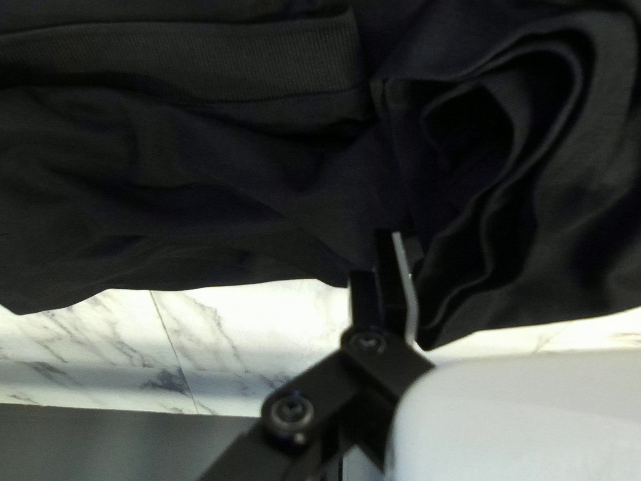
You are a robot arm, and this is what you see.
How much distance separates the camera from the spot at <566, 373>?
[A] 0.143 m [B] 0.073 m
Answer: B
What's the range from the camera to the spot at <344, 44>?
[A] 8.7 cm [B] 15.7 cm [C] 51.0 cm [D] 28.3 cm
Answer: B
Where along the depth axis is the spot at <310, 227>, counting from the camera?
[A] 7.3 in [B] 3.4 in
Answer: A
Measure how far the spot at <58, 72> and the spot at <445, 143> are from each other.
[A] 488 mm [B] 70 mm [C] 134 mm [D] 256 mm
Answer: C
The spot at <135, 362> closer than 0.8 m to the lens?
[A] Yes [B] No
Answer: A
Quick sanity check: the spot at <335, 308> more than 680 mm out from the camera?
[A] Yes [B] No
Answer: B
